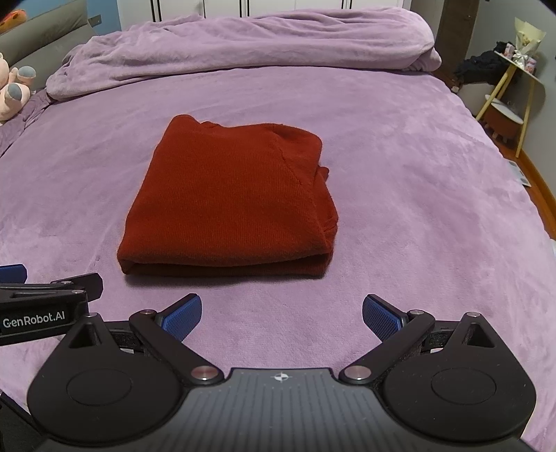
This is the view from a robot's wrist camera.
(1) Depth estimate for the purple-covered bed at (x=417, y=209), please. Give it in inches. Number only.
Solution: 12.2
(2) Depth estimate for the bunched duvet at (x=243, y=45), please. Give it in inches. Number only.
Solution: 23.8
(3) closer one? pixel (x=260, y=222) / pixel (x=326, y=46)
Solution: pixel (x=260, y=222)
(4) Of pixel (x=293, y=438) and pixel (x=117, y=94), which one is farther from the camera?
Solution: pixel (x=117, y=94)
(5) Which sits in front relative to the camera, pixel (x=410, y=353) or pixel (x=238, y=241)?
Solution: pixel (x=410, y=353)
(6) Tell me the distance between pixel (x=410, y=353) and the bunched duvet at (x=243, y=45). Give it in inches. Number only.
Solution: 32.1
(7) In three-dimensional space, how far apart are pixel (x=293, y=438) and the purple-covered bed at (x=417, y=209), in inches? Number only.
Solution: 13.1
